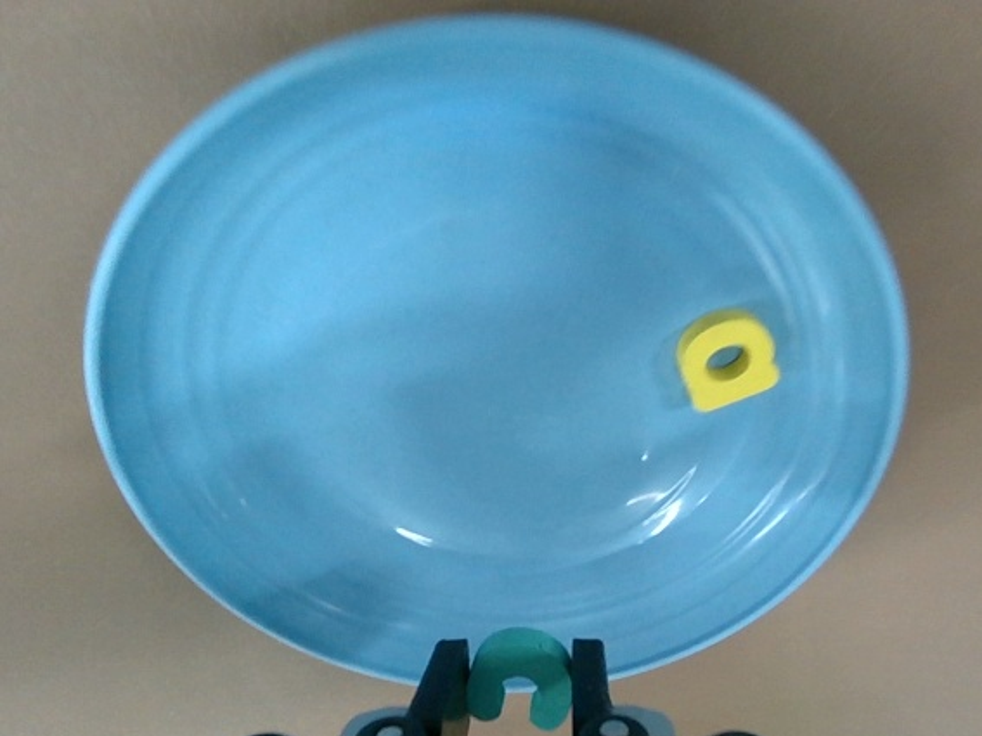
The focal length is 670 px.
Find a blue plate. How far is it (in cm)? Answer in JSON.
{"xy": [348, 345], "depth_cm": 16.8}
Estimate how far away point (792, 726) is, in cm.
29.7
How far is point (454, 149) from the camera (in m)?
0.139
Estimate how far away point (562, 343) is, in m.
0.170
